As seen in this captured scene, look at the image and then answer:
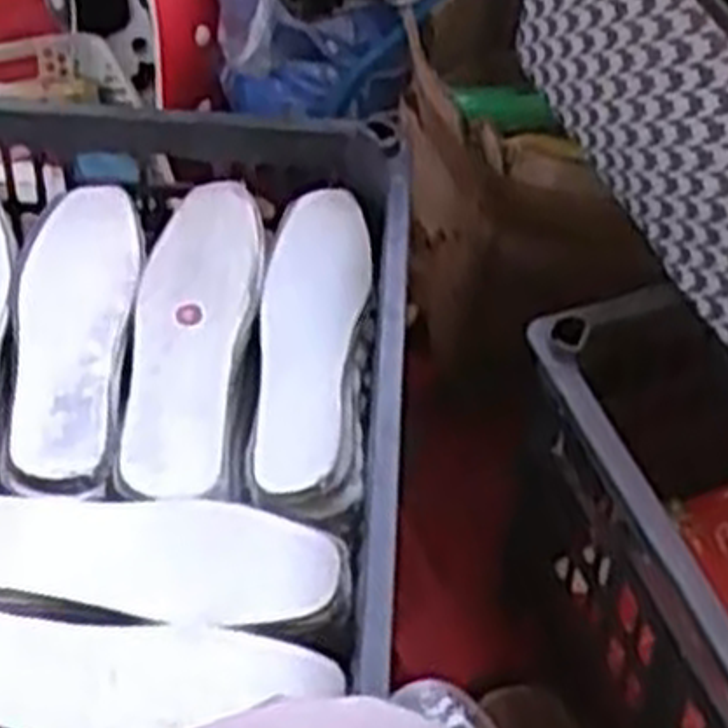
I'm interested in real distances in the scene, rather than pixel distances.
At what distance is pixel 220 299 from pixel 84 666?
24.4 centimetres

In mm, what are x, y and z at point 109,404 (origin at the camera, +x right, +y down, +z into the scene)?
(-146, 21, 784)

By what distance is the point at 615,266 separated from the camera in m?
0.888

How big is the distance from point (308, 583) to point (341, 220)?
0.255 metres

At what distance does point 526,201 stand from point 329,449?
0.754 feet

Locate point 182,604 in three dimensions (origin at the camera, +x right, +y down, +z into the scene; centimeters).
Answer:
(-8.9, 11.6, 68.6)

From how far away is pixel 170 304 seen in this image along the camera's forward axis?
834 millimetres

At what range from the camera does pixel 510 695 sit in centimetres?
86.3

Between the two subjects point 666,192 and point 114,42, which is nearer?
point 666,192

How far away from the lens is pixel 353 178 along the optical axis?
0.855m

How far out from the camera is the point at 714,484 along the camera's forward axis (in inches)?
35.92

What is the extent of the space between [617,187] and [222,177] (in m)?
0.268

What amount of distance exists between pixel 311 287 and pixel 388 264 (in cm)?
7.0

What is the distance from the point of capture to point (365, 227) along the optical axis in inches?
33.10

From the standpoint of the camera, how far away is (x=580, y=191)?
2.763 feet

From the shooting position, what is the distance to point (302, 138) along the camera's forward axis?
846 millimetres

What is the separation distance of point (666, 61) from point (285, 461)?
0.293 m

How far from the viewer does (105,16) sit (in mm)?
1271

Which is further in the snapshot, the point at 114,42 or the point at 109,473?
the point at 114,42

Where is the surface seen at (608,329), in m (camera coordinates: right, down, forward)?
(0.137, -0.020, 0.753)
